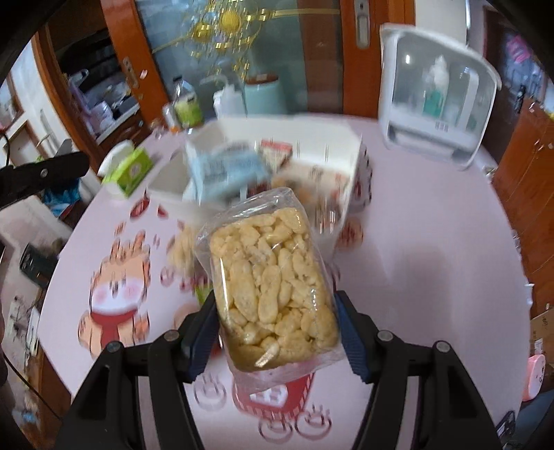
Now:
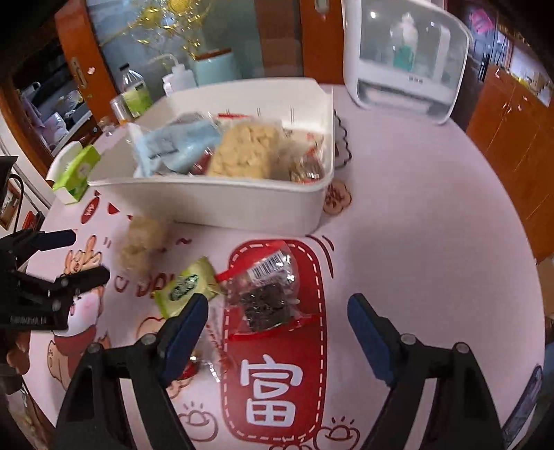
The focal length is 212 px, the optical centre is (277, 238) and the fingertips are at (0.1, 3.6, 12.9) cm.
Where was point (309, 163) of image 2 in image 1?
[331, 207]
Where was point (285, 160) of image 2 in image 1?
[313, 199]
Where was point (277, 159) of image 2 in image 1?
[307, 197]
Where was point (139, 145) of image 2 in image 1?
[194, 166]
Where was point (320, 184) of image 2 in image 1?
[336, 228]
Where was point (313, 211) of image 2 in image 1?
[328, 249]
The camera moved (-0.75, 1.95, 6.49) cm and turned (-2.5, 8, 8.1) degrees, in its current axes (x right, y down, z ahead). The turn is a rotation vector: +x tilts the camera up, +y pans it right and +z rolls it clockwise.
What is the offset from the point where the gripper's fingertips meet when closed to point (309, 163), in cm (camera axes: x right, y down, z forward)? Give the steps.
Same point in image 1: (331, 207)
Lens distortion: small
Corrected for the turn = (331, 207) rotated by (2.5, -8, -8.1) degrees = (295, 193)
Parallax in y = 193 - 163 = 30 px
Pixels from centre = 193 - 238 = -45 px
Depth = (focal length · move down - pixels from centre · move ahead) / parallax = (212 · 1.95 - (-45) · 6.49) / 30 = (413.4 - (-292.05)) / 30 = 705.45 / 30 = 23.5 cm
Right of the camera ≈ 3.8 cm
Down from the camera ≈ -8.7 cm
Offset = (right, down, depth) - fingertips = (3.8, -8.7, 23.5) - (0.1, 3.6, 12.9) = (3.7, -12.3, 10.6) cm
Would closing now pinch that exact spot? no
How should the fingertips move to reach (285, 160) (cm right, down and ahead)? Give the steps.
Same point in image 1: (313, 199)
Lens distortion: too large to triangulate
Depth by eye ≈ 23.4 cm
Right of the camera ≈ 0.9 cm
Down from the camera ≈ -9.0 cm
Offset = (right, down, depth) - fingertips = (0.9, -9.0, 23.4) - (0.1, 3.6, 12.9) = (0.8, -12.6, 10.5) cm
Would closing now pinch that exact spot? no
